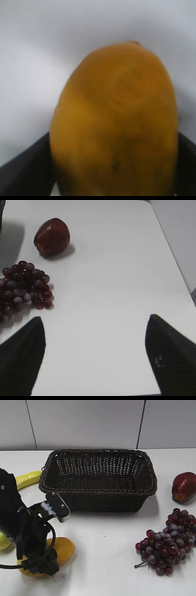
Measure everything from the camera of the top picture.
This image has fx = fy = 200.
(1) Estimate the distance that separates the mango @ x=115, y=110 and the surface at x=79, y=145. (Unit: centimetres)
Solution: 2.0 centimetres
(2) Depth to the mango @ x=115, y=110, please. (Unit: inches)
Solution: 3.2 inches
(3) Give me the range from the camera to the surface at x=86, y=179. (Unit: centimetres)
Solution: 7.9 centimetres
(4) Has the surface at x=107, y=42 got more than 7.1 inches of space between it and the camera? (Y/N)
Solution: N
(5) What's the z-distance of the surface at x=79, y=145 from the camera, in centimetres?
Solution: 8.1 centimetres
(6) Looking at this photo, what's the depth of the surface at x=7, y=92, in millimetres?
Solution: 131 millimetres
